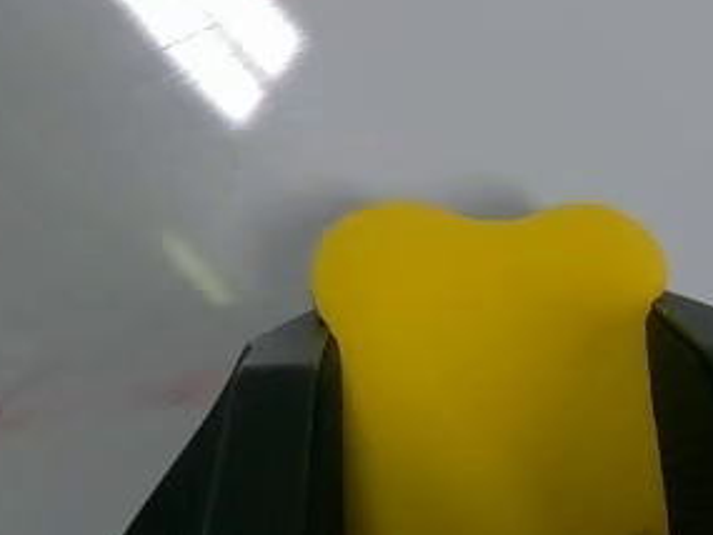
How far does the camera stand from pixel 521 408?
0.294ft

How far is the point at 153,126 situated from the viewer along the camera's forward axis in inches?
4.56

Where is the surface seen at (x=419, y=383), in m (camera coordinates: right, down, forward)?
(0.006, 0.011, 0.091)

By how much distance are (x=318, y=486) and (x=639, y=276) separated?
0.133 ft

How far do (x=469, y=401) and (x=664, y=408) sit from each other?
0.057 ft

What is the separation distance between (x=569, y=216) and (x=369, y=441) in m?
0.031

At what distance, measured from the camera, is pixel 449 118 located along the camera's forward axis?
0.391 feet

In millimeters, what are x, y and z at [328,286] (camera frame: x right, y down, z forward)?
(-3, 2, 96)

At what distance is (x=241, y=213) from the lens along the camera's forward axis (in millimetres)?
116

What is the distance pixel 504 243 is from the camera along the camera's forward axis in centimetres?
9.7

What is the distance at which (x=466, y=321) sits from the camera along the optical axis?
93mm

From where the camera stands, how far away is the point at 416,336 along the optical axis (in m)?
0.093

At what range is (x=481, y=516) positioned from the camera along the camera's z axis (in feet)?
0.282

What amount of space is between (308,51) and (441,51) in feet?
0.053

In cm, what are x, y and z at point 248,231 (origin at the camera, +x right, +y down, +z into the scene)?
(-1.2, -0.4, 11.6)

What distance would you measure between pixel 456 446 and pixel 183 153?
0.162 ft

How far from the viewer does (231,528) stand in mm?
67
